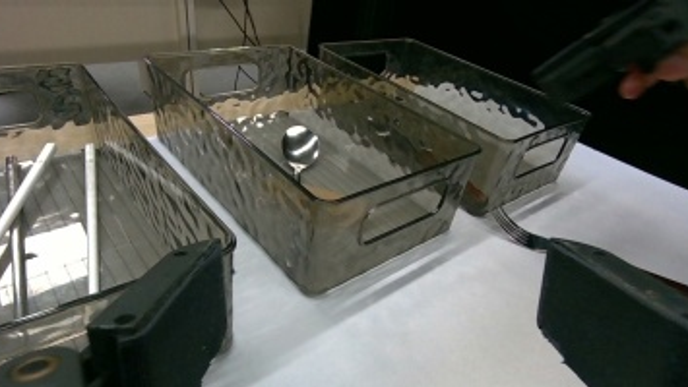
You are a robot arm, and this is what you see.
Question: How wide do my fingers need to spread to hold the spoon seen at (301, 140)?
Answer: 3.2 centimetres

